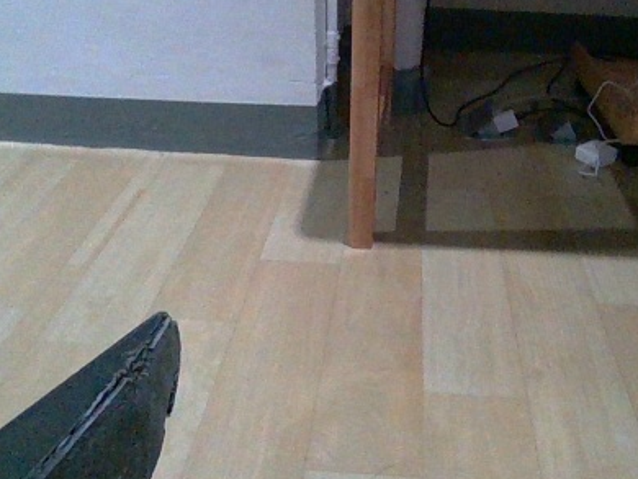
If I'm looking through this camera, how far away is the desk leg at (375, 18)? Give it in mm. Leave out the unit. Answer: 801
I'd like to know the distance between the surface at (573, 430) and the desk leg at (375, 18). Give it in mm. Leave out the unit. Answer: 542
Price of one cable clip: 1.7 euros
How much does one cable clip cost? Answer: 1.7 euros
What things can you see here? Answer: A wooden leg, a plank floor, a wall with a grey base, some cables, white plug-like items and a dark gripper finger.
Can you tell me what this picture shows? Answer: It shows a light wood plank floor with an upright wooden leg, a white wall with a dark grey base, and some cables in the shadows, with a dark gripper finger at the lower left.
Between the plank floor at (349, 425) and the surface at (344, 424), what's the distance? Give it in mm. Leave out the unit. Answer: 6
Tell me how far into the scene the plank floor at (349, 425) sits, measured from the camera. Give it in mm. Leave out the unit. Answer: 740
